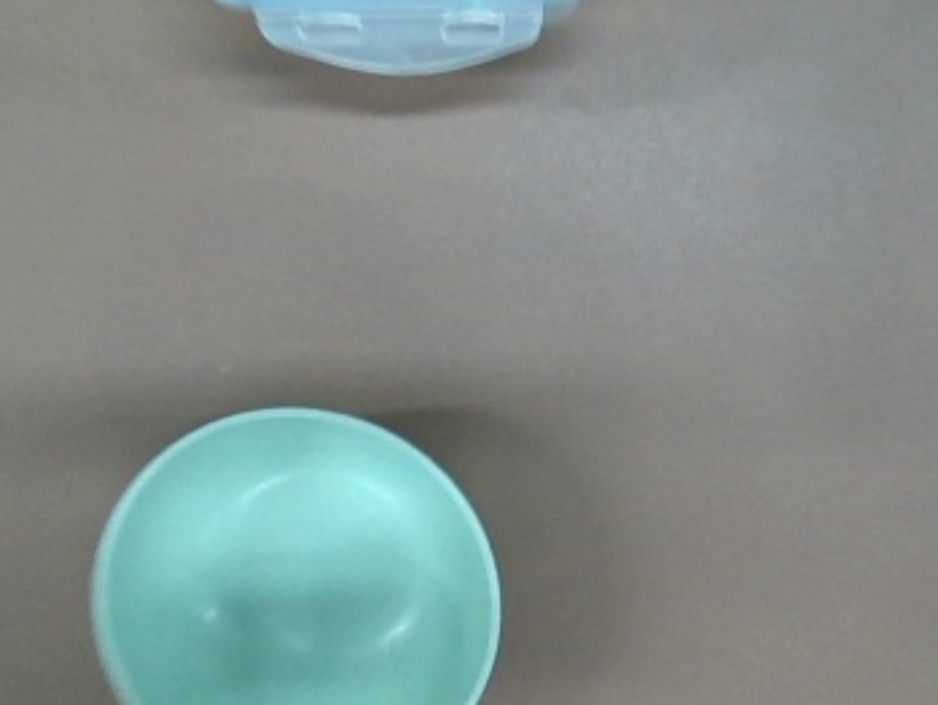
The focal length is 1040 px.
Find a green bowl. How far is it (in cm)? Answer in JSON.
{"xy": [291, 574], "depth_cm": 38.7}
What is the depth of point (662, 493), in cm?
38.5
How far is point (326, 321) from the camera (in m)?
0.379
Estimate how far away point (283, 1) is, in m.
0.287
